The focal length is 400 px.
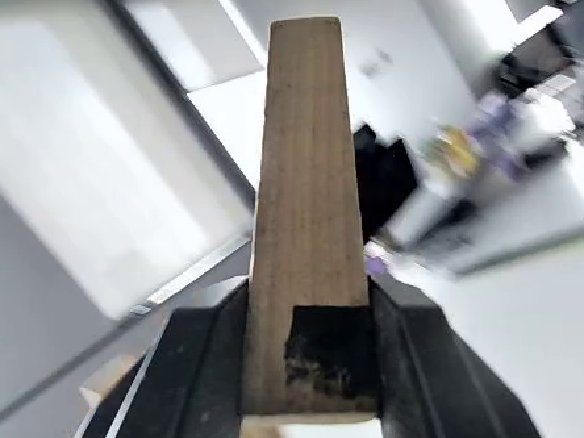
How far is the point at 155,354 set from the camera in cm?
6.8

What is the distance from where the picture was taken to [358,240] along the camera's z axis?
106mm

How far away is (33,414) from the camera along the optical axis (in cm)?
124.3

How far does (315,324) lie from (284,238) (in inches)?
1.07

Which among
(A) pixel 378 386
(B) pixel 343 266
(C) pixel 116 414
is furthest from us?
(B) pixel 343 266

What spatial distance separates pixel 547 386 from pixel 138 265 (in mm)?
1689

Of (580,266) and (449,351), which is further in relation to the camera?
(580,266)

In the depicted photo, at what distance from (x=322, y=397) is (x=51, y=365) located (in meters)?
1.568

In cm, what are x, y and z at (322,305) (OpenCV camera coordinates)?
(0.7, 2.1, 9.4)

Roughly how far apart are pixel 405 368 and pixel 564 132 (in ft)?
3.357

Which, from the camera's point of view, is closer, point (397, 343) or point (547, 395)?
point (397, 343)

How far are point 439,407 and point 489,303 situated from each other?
50.7 centimetres

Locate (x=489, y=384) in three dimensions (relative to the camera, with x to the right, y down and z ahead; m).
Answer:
(0.031, 0.026, 0.058)

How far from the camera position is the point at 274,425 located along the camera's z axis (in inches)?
3.41

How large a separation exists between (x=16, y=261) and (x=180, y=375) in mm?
1647

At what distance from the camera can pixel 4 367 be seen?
4.200ft

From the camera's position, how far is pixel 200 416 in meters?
0.062

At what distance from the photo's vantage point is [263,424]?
0.087m

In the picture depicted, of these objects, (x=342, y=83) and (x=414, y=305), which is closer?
(x=414, y=305)

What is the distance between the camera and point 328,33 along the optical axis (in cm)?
16.3

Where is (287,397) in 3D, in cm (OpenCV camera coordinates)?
(-0.1, 3.9, 8.3)

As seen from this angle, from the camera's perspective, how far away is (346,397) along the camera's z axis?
0.081 metres

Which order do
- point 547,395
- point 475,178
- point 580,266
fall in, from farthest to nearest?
point 475,178 > point 580,266 > point 547,395
